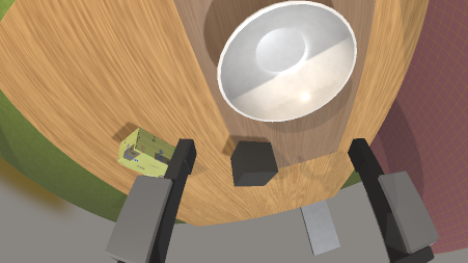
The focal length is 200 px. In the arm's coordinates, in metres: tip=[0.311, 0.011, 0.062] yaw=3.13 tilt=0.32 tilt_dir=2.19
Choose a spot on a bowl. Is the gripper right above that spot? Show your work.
Bowl: pixel (286, 60)
Going straight down, the gripper lands at: (241, 33)
Offset right in the picture ≈ 0.055 m
Offset up in the picture ≈ -0.046 m
Picture right, in the arm's axes = (cos(yaw), sin(yaw)) = (cos(3.13), sin(3.13)) = (-1.000, 0.012)
Picture up, in the arm's axes = (-sin(yaw), cos(yaw)) = (-0.012, -1.000)
Move = offset right × picture right + offset up × picture up = 0.055 × (-1.000, 0.012) + (-0.046) × (-0.012, -1.000) = (-0.054, 0.047) m
Target = tip + move = (0.311, 0.011) + (-0.054, 0.047) = (0.257, 0.058) m
Distance to move = √((-0.054)² + 0.047²) = 0.072 m
Lined up (within 0.02 m)? 0.072 ≥ 0.02, so no
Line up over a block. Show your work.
Block: pixel (253, 163)
Going straight down, the gripper lands at: (241, 33)
Offset right in the picture ≈ 0.007 m
Offset up in the picture ≈ -0.210 m
Picture right, in the arm's axes = (cos(yaw), sin(yaw)) = (cos(3.13), sin(3.13)) = (-1.000, 0.012)
Picture up, in the arm's axes = (-sin(yaw), cos(yaw)) = (-0.012, -1.000)
Move = offset right × picture right + offset up × picture up = 0.007 × (-1.000, 0.012) + (-0.210) × (-0.012, -1.000) = (-0.004, 0.210) m
Target = tip + move = (0.311, 0.011) + (-0.004, 0.210) = (0.307, 0.221) m
Distance to move = √((-0.004)² + 0.210²) = 0.210 m
Lined up before moving (within 0.02 m)? 0.210 ≥ 0.02, so no
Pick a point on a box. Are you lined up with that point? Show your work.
Box: pixel (145, 153)
Going straight down, the gripper lands at: (241, 33)
Offset right in the picture ≈ -0.155 m
Offset up in the picture ≈ -0.154 m
Picture right, in the arm's axes = (cos(yaw), sin(yaw)) = (cos(3.13), sin(3.13)) = (-1.000, 0.012)
Picture up, in the arm's axes = (-sin(yaw), cos(yaw)) = (-0.012, -1.000)
Move = offset right × picture right + offset up × picture up = -0.155 × (-1.000, 0.012) + (-0.154) × (-0.012, -1.000) = (0.157, 0.152) m
Target = tip + move = (0.311, 0.011) + (0.157, 0.152) = (0.468, 0.163) m
Distance to move = √(0.157² + 0.152²) = 0.219 m
Lined up (within 0.02 m)? 0.219 ≥ 0.02, so no
